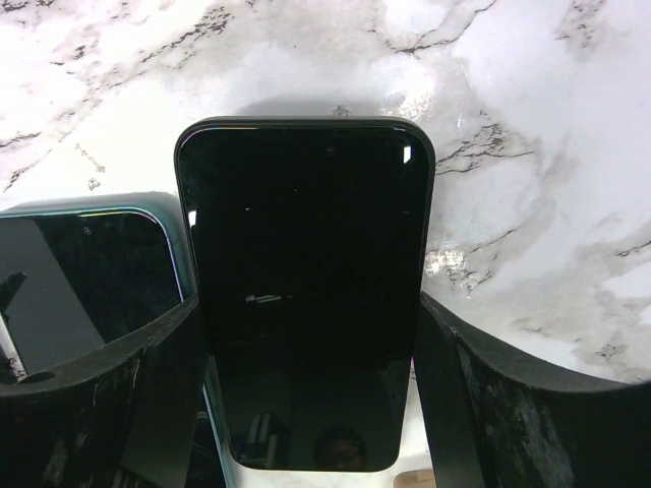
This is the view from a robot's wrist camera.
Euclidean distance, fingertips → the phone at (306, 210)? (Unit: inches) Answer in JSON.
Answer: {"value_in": 1.7}
